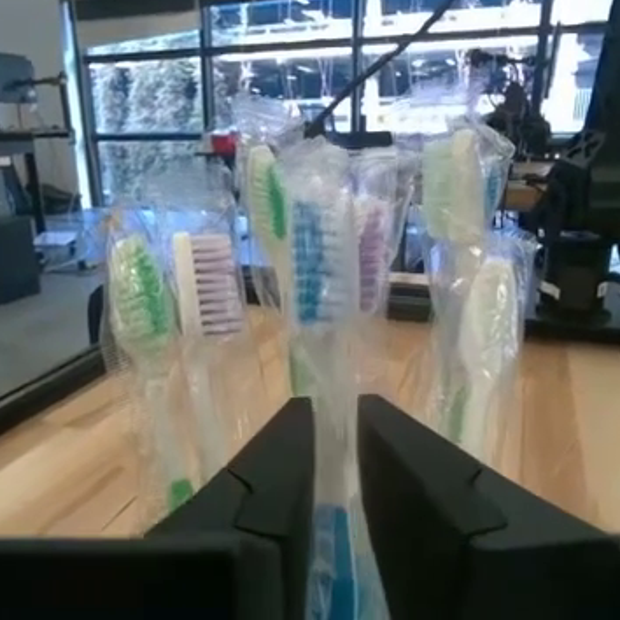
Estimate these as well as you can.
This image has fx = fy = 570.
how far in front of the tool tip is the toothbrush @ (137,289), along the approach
It's 3.3 centimeters.
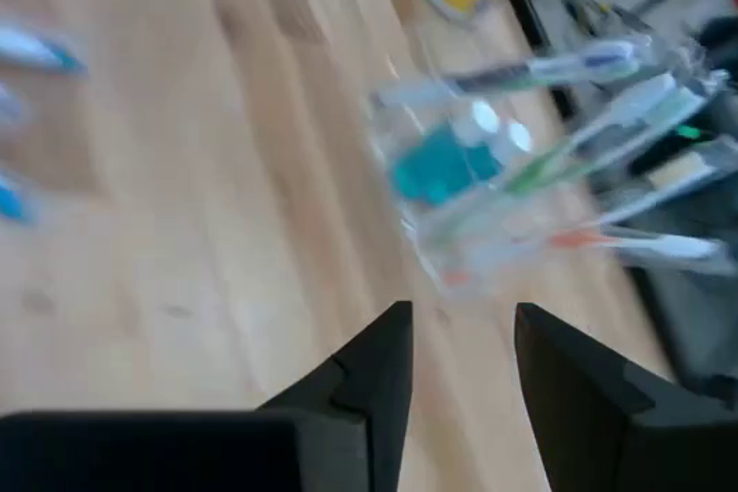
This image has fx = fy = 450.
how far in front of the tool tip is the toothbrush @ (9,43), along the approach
It's 13.9 centimeters.
